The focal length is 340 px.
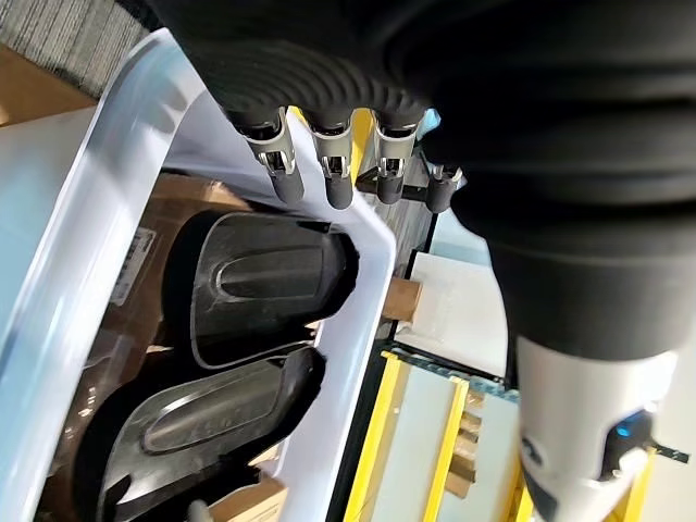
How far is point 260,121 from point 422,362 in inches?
61.55

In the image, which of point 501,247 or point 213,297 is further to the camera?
point 213,297

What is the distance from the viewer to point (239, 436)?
375mm

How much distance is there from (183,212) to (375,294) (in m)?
0.278

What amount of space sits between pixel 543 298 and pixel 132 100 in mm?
202

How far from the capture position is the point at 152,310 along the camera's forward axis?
0.301 metres

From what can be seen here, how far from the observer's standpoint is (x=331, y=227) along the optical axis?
1.467 ft

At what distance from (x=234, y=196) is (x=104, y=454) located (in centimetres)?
23.4

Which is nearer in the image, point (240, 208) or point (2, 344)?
point (2, 344)

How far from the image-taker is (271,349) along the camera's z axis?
0.353 meters

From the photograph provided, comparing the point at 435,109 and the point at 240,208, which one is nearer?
the point at 435,109

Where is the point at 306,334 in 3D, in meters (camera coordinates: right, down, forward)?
(-0.060, 0.065, 0.411)

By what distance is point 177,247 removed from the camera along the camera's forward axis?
0.890 ft

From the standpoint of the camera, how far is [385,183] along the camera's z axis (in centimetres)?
17.1

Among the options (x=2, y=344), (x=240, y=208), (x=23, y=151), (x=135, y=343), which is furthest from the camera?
(x=240, y=208)

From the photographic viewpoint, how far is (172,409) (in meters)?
0.296

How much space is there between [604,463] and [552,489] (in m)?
0.016

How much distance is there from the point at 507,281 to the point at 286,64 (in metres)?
0.066

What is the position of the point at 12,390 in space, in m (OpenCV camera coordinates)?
(-0.155, 0.050, 0.152)

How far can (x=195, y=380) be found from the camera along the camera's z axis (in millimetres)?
280

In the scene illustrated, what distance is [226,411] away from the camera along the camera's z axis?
1.152 feet

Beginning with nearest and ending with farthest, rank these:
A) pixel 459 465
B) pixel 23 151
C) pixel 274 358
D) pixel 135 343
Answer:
pixel 23 151
pixel 135 343
pixel 274 358
pixel 459 465

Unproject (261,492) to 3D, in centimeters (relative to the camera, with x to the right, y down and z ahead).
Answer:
(-10.9, 24.4, 39.4)
